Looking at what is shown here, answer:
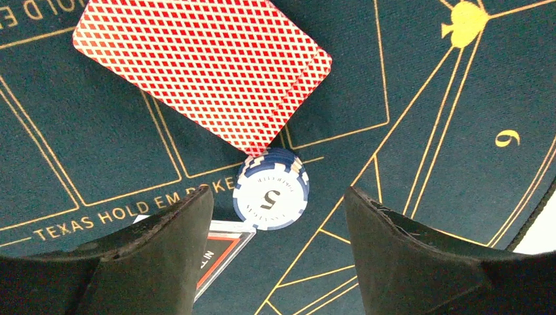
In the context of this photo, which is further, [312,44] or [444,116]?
[444,116]

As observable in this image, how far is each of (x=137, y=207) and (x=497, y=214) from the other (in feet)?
0.800

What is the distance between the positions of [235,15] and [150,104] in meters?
0.065

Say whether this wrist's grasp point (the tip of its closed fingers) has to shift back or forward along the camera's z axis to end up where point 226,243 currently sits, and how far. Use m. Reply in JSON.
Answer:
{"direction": "forward", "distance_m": 0.025}

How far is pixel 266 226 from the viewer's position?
14.8 cm

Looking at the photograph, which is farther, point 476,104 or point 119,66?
point 476,104

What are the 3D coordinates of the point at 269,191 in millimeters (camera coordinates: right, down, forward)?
(-5, 17, 141)

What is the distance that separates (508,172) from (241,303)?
20.7cm

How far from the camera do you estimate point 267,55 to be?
0.129m

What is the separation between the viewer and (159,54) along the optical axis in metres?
0.124

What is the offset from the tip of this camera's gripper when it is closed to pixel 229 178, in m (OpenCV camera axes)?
(-0.028, -0.006, 0.019)

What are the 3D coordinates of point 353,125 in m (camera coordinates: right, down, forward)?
(0.042, -0.019, 0.163)

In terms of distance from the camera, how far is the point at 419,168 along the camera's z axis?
7.06 inches

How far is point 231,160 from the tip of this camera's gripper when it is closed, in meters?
0.034

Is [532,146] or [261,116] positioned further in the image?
[532,146]

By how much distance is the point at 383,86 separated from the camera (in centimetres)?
15.6

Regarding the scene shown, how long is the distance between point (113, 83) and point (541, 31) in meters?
0.229

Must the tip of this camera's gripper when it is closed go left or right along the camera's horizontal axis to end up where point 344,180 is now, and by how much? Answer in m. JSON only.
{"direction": "right", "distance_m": 0.043}

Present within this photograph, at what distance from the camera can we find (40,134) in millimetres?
146

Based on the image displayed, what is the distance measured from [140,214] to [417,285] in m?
0.156

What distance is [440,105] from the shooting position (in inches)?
6.45

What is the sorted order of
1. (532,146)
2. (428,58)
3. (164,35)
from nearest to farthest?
(164,35), (428,58), (532,146)

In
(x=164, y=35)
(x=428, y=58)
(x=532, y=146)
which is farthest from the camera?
(x=532, y=146)

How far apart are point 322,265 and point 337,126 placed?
0.104 metres

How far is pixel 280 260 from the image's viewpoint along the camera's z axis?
0.646ft

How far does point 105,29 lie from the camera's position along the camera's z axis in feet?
0.385

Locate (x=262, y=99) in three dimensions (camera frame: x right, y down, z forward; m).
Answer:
(-0.008, -0.028, 0.136)
